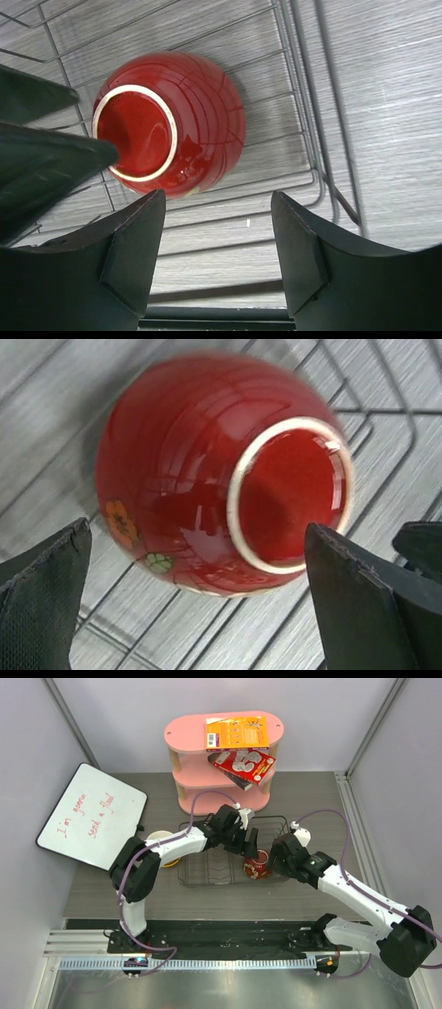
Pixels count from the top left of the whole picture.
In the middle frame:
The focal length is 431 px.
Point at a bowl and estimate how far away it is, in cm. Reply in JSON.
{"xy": [188, 473], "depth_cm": 14.8}
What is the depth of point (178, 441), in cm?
15.1
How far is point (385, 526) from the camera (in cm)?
33.4
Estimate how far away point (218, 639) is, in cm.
26.8
